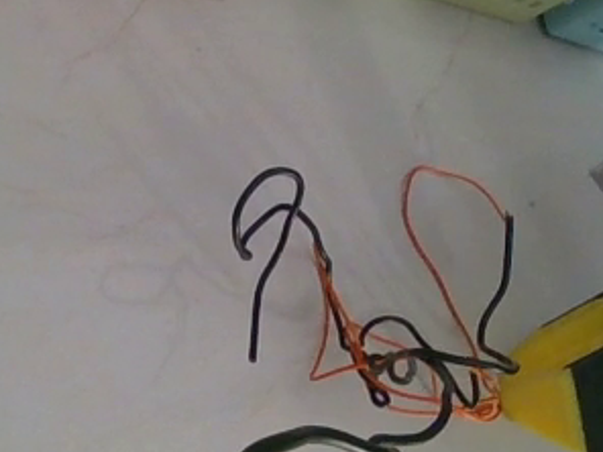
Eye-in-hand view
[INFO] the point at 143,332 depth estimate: 11.9 inches
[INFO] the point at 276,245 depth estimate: 13.9 inches
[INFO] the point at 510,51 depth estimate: 19.6 inches
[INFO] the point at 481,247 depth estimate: 17.0 inches
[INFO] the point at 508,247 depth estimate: 17.5 inches
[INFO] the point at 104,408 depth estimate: 11.2 inches
